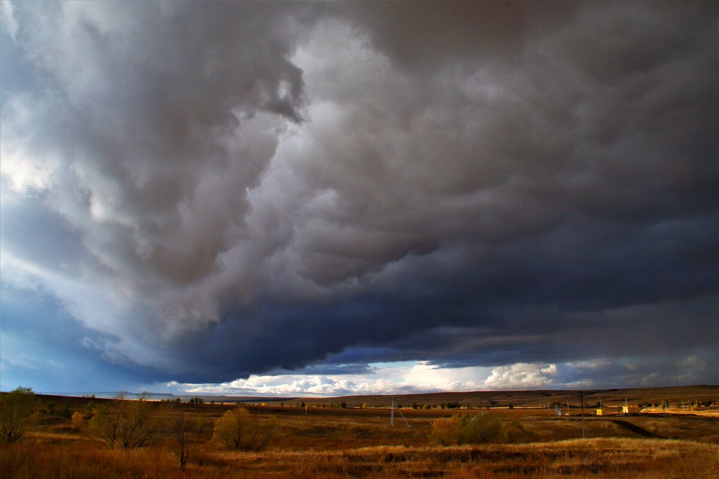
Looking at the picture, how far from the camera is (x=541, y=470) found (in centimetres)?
2884

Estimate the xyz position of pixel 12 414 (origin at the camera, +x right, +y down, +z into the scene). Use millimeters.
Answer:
(-33761, 16983, 44375)

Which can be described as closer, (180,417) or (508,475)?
(508,475)

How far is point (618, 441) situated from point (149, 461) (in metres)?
48.8

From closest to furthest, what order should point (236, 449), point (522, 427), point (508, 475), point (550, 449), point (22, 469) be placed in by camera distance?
point (22, 469), point (508, 475), point (550, 449), point (236, 449), point (522, 427)

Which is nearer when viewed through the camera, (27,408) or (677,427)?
(27,408)

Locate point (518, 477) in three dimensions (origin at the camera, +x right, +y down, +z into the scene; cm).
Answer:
(827, 1238, 2372)

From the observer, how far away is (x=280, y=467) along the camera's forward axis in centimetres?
3006

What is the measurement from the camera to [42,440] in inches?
1816

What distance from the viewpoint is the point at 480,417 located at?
53344 mm

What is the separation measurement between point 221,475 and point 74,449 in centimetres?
655

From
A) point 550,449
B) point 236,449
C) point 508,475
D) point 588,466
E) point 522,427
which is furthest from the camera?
point 522,427

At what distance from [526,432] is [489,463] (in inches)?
1675

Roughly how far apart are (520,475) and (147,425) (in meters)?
37.4

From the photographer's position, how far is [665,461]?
3456 cm

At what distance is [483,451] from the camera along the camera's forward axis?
40125mm

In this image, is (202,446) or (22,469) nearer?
(22,469)

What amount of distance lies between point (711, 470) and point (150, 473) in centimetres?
3178

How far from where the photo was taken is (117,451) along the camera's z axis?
21.4 meters

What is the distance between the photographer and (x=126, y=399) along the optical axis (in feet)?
156

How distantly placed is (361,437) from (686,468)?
4706cm

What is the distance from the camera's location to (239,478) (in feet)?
54.1

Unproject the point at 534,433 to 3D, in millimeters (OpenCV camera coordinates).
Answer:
(27745, 30781, 72250)
